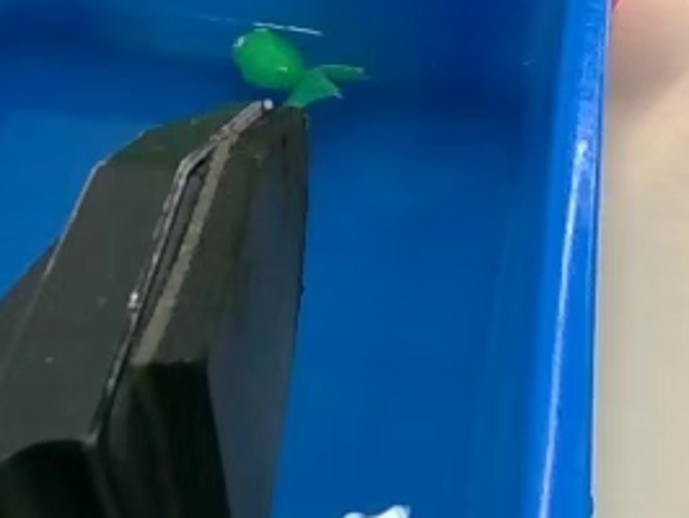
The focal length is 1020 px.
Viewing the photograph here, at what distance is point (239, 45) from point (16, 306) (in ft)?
0.790

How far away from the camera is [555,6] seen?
10.03 inches

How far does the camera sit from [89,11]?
0.989ft

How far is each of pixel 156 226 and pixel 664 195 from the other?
253 mm

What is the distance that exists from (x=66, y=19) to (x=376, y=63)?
9.2cm

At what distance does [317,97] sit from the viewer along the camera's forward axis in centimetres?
29.6

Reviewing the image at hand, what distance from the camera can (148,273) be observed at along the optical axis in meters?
0.064

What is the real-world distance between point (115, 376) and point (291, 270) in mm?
29

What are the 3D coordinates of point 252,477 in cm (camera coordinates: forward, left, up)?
(7.0, 0.6, -1.4)

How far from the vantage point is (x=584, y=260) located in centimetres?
18.0

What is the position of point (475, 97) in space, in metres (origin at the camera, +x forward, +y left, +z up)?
(0.294, -0.038, 0.047)

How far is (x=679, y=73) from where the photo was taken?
0.341m

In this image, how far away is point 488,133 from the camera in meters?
0.288

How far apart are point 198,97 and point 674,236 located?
0.143m

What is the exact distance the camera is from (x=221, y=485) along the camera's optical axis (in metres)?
0.064

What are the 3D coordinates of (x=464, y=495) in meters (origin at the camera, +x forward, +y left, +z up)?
(0.215, -0.026, -0.049)

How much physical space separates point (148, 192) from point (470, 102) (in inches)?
9.20

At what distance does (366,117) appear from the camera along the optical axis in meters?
0.293
